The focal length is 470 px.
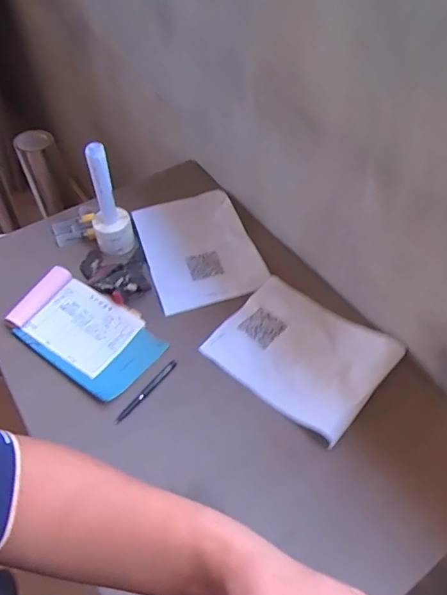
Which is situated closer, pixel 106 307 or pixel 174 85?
pixel 106 307

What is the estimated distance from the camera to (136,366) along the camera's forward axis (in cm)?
76.0

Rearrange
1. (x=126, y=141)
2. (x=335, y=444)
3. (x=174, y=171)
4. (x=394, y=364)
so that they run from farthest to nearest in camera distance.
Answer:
(x=126, y=141) > (x=174, y=171) > (x=394, y=364) > (x=335, y=444)

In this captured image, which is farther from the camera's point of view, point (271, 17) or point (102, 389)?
point (271, 17)

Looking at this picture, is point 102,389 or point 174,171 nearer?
point 102,389

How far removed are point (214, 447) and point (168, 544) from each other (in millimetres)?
407

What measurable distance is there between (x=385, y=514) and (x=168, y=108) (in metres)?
1.007

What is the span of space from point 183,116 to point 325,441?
0.912 metres

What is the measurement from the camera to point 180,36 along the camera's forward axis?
970 mm

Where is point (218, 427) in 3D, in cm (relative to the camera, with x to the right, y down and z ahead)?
(-0.8, 19.6, 71.2)

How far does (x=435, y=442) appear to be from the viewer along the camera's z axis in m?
0.715

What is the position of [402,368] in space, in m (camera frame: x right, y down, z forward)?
(0.287, 0.115, 0.759)

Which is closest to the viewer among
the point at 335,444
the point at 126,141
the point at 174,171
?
the point at 335,444

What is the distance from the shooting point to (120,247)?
0.900 meters

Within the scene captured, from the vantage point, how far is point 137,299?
0.838 meters

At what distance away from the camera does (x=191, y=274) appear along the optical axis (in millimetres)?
889

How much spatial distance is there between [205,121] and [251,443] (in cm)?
89.4

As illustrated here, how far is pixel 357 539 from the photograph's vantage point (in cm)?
69.8

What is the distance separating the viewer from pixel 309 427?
2.270 feet

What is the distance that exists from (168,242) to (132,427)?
1.209ft

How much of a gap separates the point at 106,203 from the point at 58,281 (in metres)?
0.163

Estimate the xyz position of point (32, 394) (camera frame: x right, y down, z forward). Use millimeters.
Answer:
(-304, 155, 755)

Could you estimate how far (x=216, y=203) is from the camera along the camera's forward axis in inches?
39.73
